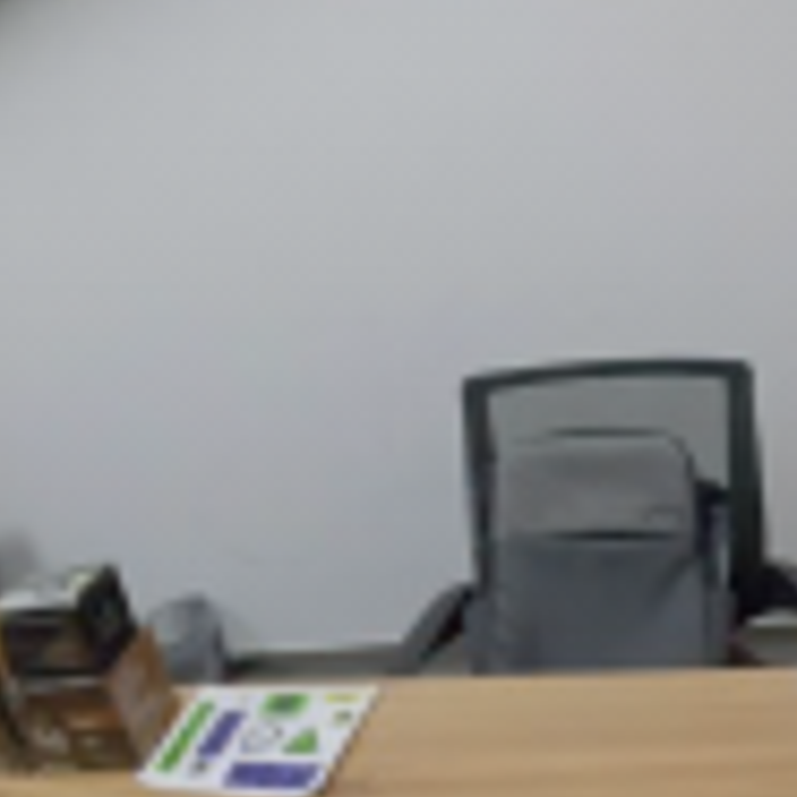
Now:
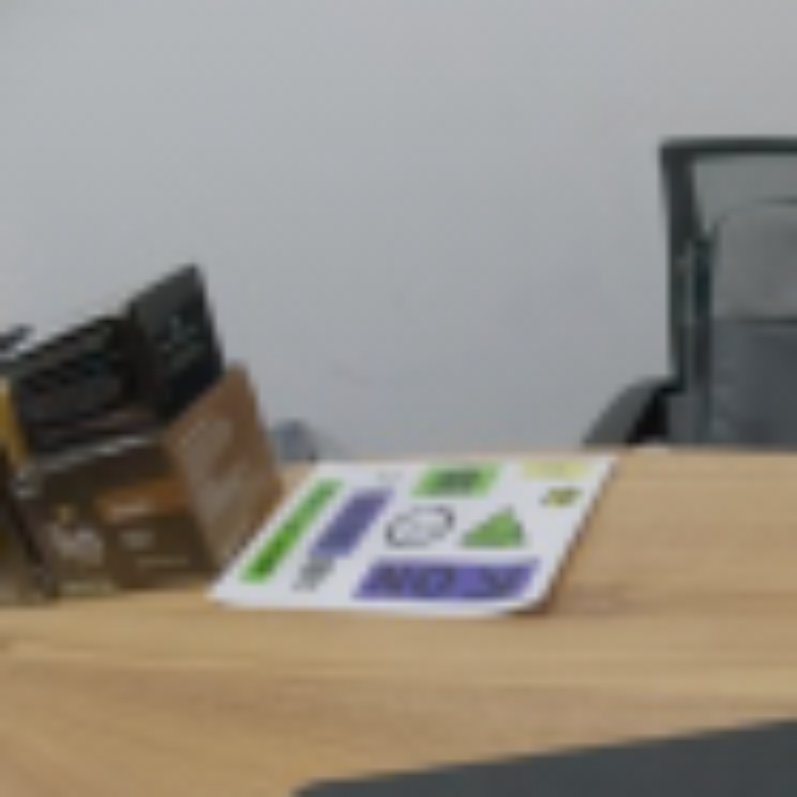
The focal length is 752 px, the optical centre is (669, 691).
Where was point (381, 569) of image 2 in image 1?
[236, 767]
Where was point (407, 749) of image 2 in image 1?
out of view
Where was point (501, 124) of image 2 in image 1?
[361, 328]
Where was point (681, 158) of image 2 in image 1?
[479, 391]
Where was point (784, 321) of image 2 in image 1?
[550, 537]
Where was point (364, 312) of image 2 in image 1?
[253, 498]
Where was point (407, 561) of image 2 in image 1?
[251, 762]
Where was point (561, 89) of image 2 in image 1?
[409, 295]
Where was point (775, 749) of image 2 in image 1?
out of view
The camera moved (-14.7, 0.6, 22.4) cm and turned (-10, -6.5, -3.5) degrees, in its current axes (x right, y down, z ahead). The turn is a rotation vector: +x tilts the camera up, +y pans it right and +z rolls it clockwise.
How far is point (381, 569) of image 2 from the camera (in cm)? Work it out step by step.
Same point in image 1: (236, 767)
Lens distortion: too large to triangulate
Estimated depth ≈ 36.2 cm
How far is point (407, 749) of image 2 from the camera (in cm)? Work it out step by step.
Same point in image 1: out of view, so can't triangulate
Estimated depth ≈ 28.0 cm
